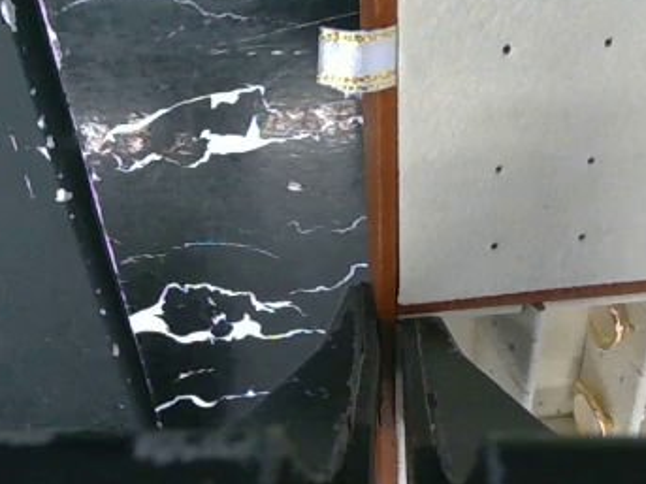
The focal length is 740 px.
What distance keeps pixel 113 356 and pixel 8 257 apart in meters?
0.045

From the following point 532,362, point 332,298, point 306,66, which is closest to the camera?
point 532,362

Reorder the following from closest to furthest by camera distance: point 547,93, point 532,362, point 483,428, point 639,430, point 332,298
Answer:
point 483,428 → point 547,93 → point 532,362 → point 639,430 → point 332,298

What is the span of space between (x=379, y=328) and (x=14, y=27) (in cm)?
11.7

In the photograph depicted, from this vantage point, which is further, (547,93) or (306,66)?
(306,66)

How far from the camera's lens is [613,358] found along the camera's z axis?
142mm

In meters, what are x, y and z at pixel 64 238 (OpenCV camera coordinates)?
(-0.071, -0.001, 0.211)

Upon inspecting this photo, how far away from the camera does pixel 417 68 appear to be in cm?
9.7

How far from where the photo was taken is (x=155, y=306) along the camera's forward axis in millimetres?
228

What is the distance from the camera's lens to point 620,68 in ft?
0.323

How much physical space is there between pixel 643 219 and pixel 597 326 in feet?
0.116

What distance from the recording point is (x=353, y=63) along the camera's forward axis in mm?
96

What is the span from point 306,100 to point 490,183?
8.9 centimetres

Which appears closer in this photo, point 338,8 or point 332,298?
point 338,8

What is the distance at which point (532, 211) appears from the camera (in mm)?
111

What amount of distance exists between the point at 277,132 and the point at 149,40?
3.8 cm

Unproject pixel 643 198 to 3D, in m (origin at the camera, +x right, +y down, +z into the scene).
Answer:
(0.050, -0.007, 0.111)

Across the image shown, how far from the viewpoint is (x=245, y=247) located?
0.215 m

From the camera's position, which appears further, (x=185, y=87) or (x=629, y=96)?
(x=185, y=87)

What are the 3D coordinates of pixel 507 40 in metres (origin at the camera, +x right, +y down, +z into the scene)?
(0.025, -0.027, 0.096)

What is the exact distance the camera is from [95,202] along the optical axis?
0.677ft

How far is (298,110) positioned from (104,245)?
0.070 m

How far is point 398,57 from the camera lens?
97 mm
